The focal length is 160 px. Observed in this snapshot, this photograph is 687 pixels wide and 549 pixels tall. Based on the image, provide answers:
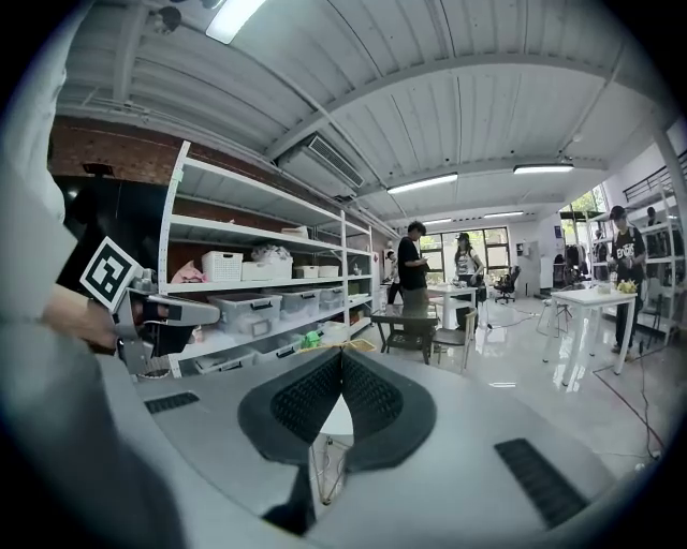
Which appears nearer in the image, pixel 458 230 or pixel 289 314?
pixel 289 314

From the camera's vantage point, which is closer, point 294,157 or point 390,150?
point 294,157

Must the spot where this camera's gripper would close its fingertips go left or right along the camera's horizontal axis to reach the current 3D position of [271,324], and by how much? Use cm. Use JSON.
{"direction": "left", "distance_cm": 58.5}

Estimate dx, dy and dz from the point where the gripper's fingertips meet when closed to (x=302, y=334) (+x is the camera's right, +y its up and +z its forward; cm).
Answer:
(-47.7, -63.1, 157.2)

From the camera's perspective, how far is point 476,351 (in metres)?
1.63

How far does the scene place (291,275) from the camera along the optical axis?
1.52 m

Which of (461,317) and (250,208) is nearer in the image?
(250,208)

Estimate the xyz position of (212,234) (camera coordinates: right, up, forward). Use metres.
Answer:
(-1.096, 0.307, 1.083)

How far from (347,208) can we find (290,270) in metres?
2.39

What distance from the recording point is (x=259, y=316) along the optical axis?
3.557 feet

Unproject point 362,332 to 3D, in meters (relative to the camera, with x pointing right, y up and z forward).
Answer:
(0.281, -1.076, 2.735)

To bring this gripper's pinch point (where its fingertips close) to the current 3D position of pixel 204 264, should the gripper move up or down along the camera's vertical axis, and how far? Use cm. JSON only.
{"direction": "up", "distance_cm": 11.3}

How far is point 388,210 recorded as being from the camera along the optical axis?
15.081ft

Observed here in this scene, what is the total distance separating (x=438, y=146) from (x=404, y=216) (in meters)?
2.75

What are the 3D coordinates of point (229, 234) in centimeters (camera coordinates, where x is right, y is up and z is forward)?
(-94.5, 30.4, 112.4)

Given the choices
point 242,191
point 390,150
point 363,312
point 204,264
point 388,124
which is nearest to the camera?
point 204,264

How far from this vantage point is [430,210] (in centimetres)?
415.8

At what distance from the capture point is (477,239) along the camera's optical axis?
461.4cm

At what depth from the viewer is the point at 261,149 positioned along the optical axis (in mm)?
1878

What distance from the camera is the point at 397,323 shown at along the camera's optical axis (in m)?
1.39

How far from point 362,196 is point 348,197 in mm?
311

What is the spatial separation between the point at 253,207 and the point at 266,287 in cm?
96.2

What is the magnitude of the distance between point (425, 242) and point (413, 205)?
75.99 inches

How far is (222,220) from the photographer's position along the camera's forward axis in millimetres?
1468

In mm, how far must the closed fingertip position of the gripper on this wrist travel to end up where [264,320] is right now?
1226

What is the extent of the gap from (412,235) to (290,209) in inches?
63.84

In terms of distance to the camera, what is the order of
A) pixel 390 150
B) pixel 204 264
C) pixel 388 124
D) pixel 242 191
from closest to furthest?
pixel 204 264 < pixel 242 191 < pixel 388 124 < pixel 390 150
